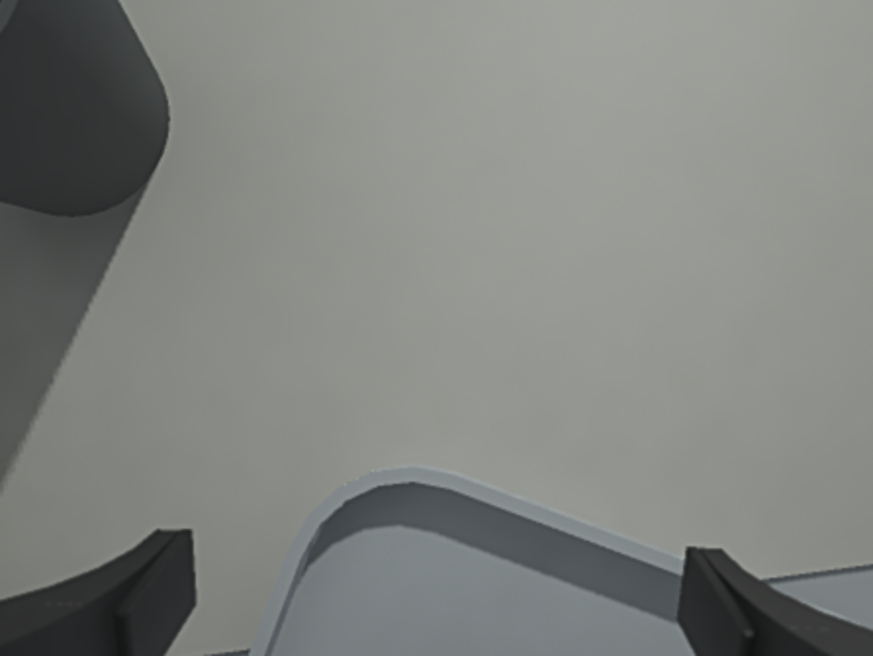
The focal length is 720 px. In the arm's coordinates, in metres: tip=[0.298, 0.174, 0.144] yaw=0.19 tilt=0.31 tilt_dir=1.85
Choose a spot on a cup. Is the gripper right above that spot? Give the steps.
Cup: pixel (20, 89)
Going straight down, the gripper lands at: (449, 509)
Error right in the picture: about -0.093 m
Error up in the picture: about 0.093 m
Picture right, in the arm's axes = (cos(yaw), sin(yaw)) = (cos(0.19), sin(0.19)) = (0.982, 0.189)
Picture up, in the arm's axes = (-sin(yaw), cos(yaw)) = (-0.189, 0.982)
Move = error right * picture right + error up * picture up = -0.093 * (0.982, 0.189) + 0.093 * (-0.189, 0.982) = (-0.109, 0.074) m
Target = tip + move = (0.298, 0.174) + (-0.109, 0.074) = (0.189, 0.248) m
Length of the move = sqrt((-0.109)^2 + 0.074^2) = 0.132 m
Lined up (within 0.02 m)? 0.132 >= 0.02, so no
